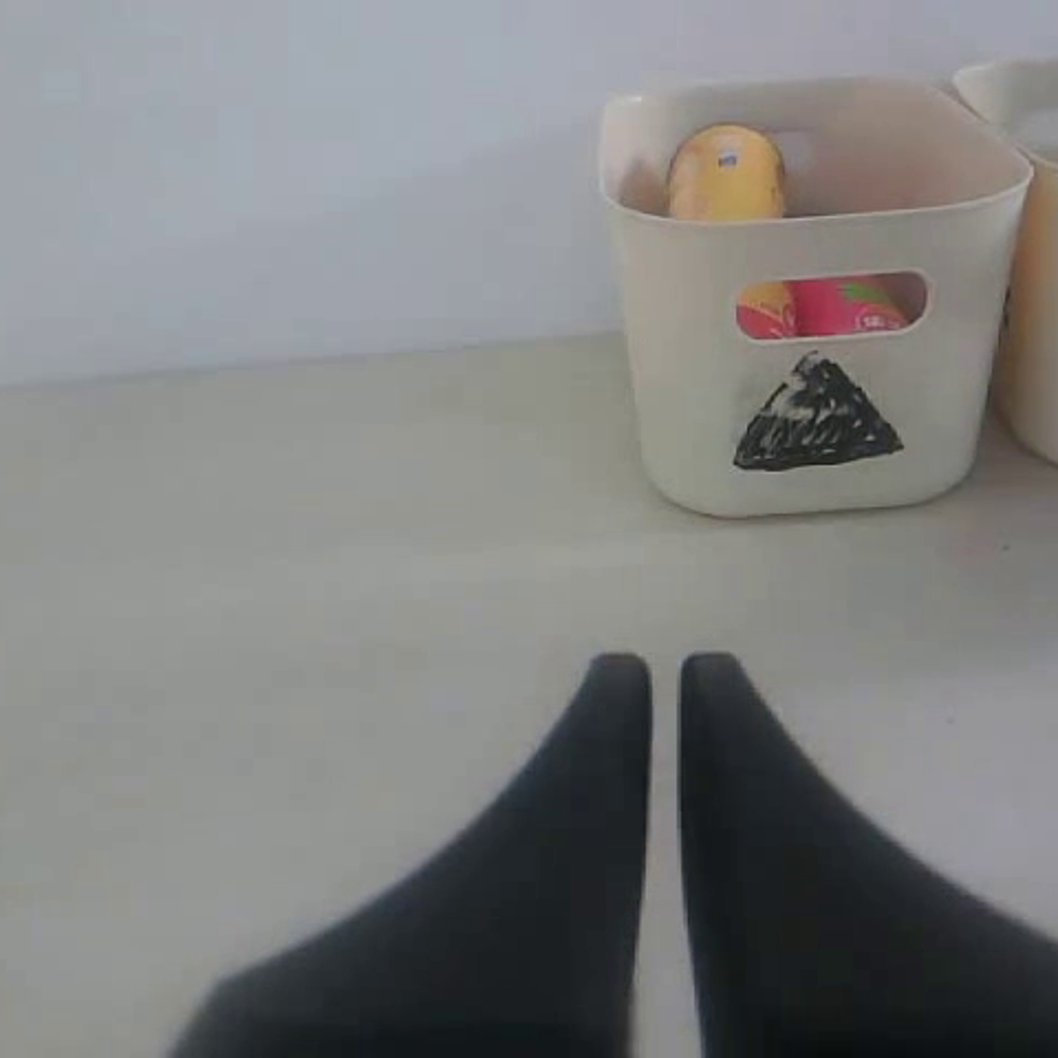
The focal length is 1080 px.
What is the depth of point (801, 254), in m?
0.422
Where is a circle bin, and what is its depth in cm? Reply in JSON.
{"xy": [904, 188], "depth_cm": 61.6}
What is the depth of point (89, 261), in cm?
65.6
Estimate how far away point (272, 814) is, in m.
0.376
